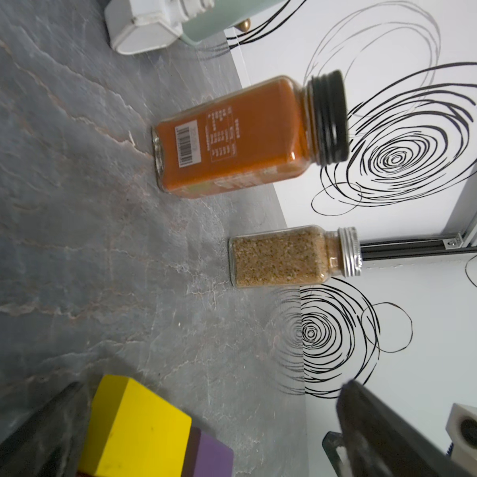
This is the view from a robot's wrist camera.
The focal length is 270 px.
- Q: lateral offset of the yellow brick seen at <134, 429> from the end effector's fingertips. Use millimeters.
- left by 31 mm
